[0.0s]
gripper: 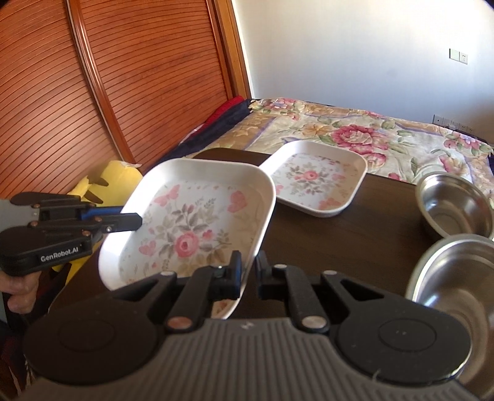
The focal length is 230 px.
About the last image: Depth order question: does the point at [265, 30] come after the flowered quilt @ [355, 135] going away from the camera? Yes
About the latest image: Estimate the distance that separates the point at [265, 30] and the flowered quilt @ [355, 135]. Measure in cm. 137.5 cm
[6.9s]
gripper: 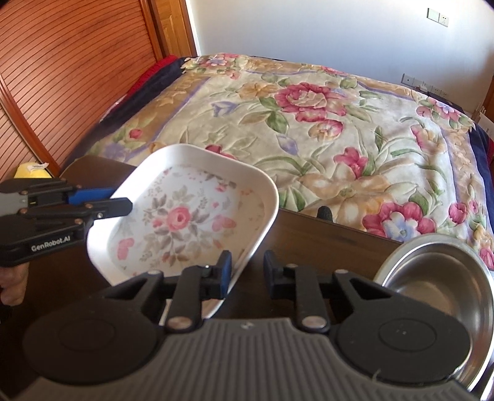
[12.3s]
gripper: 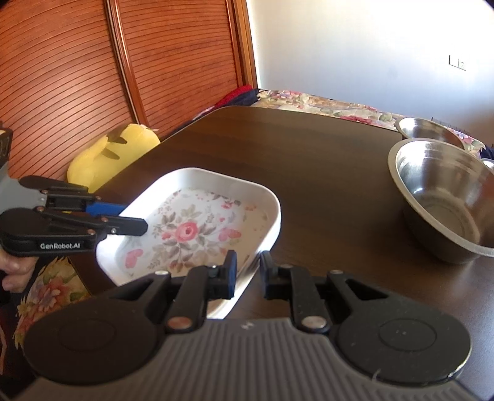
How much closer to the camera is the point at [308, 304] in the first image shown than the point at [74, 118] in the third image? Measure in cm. 49.9 cm
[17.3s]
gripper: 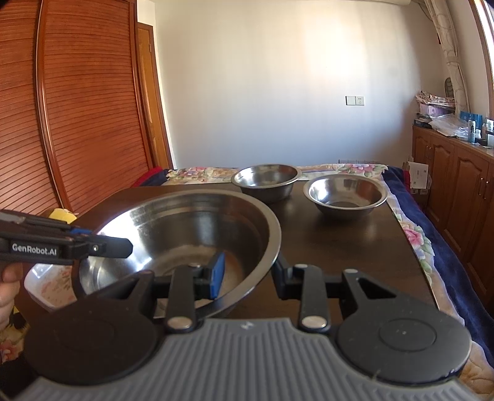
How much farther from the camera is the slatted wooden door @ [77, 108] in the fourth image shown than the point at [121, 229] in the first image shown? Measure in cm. 60.7 cm
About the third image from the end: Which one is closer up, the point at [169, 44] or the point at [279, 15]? The point at [279, 15]
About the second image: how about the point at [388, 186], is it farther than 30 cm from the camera Yes
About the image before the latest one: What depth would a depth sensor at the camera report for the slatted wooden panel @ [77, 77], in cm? 50.8 cm
